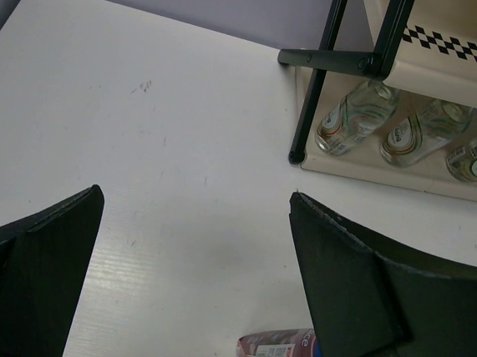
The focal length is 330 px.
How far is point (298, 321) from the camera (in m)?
0.42
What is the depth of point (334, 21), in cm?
45.5
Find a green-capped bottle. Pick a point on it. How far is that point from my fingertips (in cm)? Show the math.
Where the fingertips would meet: pixel (195, 197), depth ≈ 14.9 cm
Green-capped bottle: pixel (423, 132), depth ≈ 46.6 cm
Forward = object depth − fingertip depth = 46.6 − 14.9 = 31.7 cm
Right of the fingertips ≈ 31.6 cm
Down from the fingertips ≈ -5.6 cm
Straight-line distance = √(forward² + right² + down²) = √(31.7² + 31.6² + (-5.6)²) = 45.1 cm
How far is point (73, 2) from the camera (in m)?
0.58
